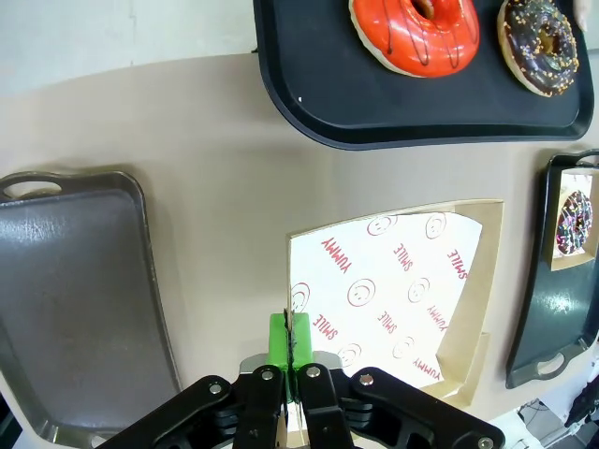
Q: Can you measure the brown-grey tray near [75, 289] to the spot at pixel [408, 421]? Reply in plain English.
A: Measured point to point, the brown-grey tray near [75, 289] and the spot at pixel [408, 421] are 0.373 m apart.
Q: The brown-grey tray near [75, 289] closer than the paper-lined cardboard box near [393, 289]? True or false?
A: false
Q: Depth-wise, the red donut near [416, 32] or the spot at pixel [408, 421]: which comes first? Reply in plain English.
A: Of the spot at pixel [408, 421] and the red donut near [416, 32], the one nearer the lens is the spot at pixel [408, 421].
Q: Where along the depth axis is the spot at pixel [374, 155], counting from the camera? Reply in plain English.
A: The spot at pixel [374, 155] has a depth from the camera of 0.343 m.
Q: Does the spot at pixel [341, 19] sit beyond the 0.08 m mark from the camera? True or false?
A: true
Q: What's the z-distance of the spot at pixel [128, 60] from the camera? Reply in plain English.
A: Relative to the camera, the spot at pixel [128, 60] sits at a depth of 0.281 m.
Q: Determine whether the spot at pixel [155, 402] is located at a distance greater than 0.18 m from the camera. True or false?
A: true
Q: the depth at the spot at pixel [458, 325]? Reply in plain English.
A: From the viewpoint of this photo, the spot at pixel [458, 325] is 0.192 m away.
